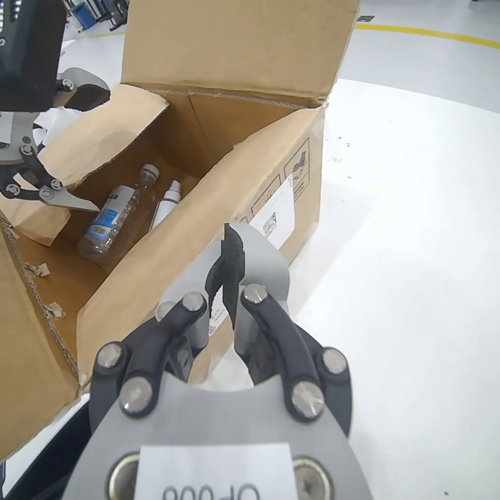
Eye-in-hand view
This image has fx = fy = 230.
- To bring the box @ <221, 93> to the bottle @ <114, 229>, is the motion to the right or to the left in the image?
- left
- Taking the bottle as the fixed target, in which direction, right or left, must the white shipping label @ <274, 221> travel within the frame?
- left
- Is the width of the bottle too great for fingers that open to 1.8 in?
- yes
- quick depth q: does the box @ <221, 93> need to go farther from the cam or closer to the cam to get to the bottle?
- farther
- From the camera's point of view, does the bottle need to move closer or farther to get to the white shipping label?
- closer
